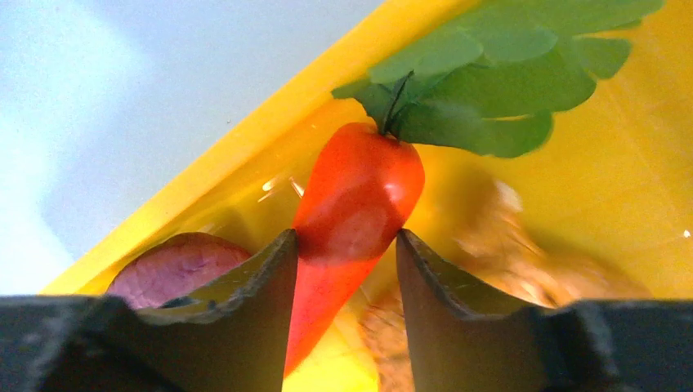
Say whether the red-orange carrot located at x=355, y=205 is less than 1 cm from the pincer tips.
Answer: Nope.
